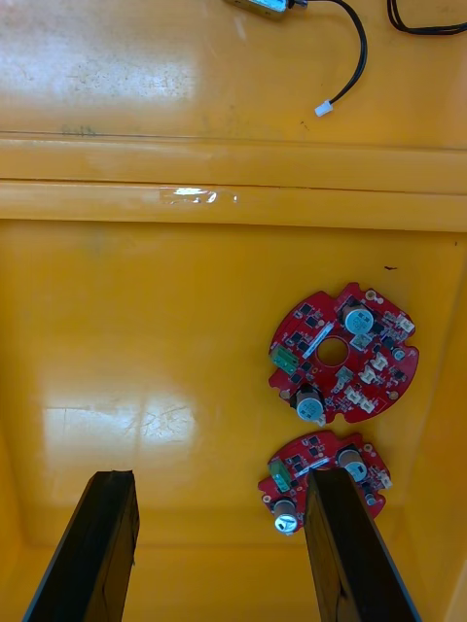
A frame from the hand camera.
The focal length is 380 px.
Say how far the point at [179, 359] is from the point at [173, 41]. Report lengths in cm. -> My estimate is 17.8 cm.
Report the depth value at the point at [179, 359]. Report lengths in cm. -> About 25.0 cm from the camera.
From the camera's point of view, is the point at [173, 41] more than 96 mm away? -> Yes.
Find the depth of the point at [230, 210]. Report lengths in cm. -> The depth is 15.4 cm.
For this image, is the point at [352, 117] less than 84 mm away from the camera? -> No.
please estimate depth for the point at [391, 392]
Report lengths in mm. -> It's 244 mm away.
